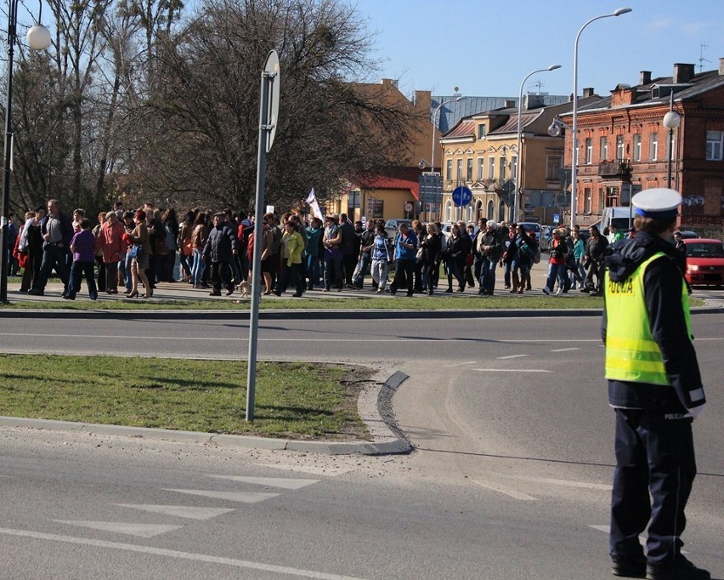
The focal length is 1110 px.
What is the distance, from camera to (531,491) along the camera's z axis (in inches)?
300

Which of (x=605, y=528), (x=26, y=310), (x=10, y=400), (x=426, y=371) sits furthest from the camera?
(x=26, y=310)

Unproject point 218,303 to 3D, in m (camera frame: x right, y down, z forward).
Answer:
(-2.89, 0.27, 22.44)

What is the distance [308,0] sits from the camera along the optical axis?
3662cm

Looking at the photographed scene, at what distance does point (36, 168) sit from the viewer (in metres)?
43.0

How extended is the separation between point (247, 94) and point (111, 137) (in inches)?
201

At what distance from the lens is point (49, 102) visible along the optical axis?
139 feet

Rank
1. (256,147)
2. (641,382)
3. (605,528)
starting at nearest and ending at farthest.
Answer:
(641,382), (605,528), (256,147)

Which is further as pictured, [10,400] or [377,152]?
[377,152]

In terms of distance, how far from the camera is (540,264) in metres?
51.4

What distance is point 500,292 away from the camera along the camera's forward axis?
28516 millimetres

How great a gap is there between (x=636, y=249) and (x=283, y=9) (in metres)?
32.1

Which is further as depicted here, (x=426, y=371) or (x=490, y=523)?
(x=426, y=371)

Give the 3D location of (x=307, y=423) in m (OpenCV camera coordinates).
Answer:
(-0.46, 1.14, 9.43)

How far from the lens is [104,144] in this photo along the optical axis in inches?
1560

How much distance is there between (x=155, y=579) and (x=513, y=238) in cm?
2334

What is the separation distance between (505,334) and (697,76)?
66828mm

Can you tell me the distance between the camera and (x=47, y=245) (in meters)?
22.7

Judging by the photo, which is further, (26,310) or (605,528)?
(26,310)

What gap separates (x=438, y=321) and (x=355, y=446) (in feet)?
41.1

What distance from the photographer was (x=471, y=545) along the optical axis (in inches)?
239

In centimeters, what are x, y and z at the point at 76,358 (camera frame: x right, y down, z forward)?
(-341, 82, 1331)

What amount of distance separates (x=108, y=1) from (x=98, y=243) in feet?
83.6
